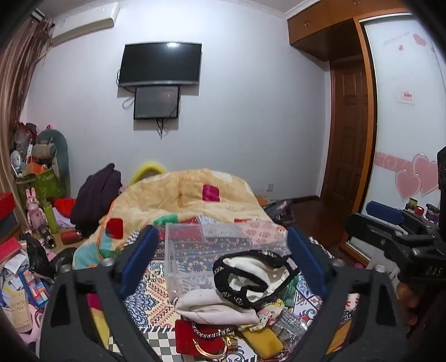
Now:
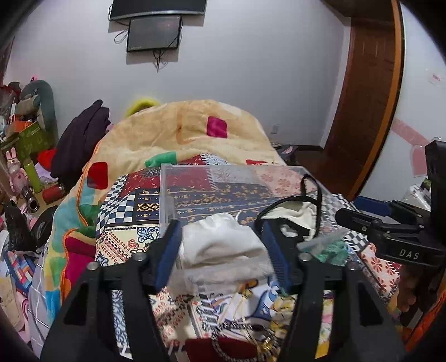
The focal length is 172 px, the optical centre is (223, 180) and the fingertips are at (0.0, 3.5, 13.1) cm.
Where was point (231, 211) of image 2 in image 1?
[213, 254]
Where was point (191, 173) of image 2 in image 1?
[188, 230]
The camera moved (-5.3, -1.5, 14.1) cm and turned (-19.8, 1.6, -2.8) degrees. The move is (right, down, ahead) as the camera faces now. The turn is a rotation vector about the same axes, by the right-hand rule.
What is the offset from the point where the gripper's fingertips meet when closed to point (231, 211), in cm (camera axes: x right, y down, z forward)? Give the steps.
In image 1: (213, 254)
Lens distortion: small
With the camera's turn undone = (213, 254) rotated by (19.8, -1.6, 2.8) degrees = (207, 190)
Disparity in x = 207 - 231 = -24 px
Pixels from centre = 207 - 223 = -16 px
Depth = (focal length * move right - pixels from centre * move ahead) / disparity = (172 * (-5.3) - (-16) * 14.1) / (-24) = (-911.6 - (-225.6)) / (-24) = -686 / (-24) = 28.6 cm
Right of the camera: about 1.4 cm
Down from the camera: about 5.3 cm
From the fingertips = (right, down, depth) - fingertips = (1.4, 5.3, 28.6) - (0.0, 3.5, 13.1) = (1.4, 1.8, 15.5) cm
Between the fingers? no
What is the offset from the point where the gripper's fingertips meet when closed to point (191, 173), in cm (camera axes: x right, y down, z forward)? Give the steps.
In image 1: (188, 230)
Lens distortion: too large to triangulate
Depth by eye: about 25.5 cm
Right of the camera = (x - centre x) * depth / focal length = (191 - 223) * 25.5 / 172 = -4.7 cm
Down from the camera = (y - centre y) * depth / focal length = (173 - 180) * 25.5 / 172 = -1.0 cm
From the fingertips = (right, down, depth) - fingertips = (-4.7, -1.0, 25.5) - (0.0, 3.5, 13.1) = (-4.7, -4.5, 12.4) cm
Between the fingers? no
